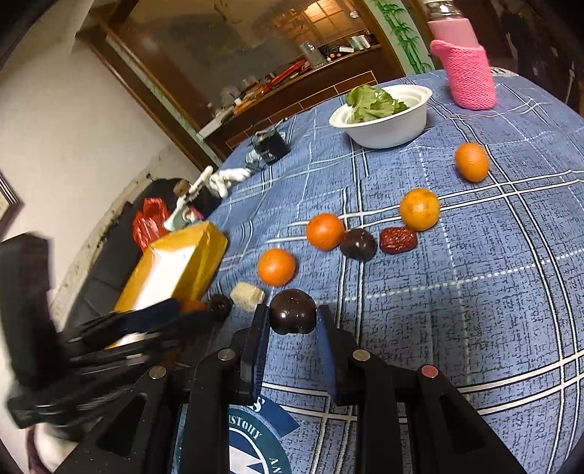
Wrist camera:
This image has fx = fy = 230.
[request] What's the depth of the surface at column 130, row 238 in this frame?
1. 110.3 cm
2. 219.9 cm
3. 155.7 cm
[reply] 1
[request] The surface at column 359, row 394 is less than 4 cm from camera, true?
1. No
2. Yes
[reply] 1
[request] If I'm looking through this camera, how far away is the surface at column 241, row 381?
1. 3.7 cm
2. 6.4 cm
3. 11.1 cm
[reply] 2
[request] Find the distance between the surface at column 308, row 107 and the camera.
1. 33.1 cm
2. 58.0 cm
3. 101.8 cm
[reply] 3
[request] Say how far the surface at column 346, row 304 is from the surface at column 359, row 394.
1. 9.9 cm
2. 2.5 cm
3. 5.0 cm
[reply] 1
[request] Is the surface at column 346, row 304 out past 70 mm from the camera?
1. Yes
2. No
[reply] 1
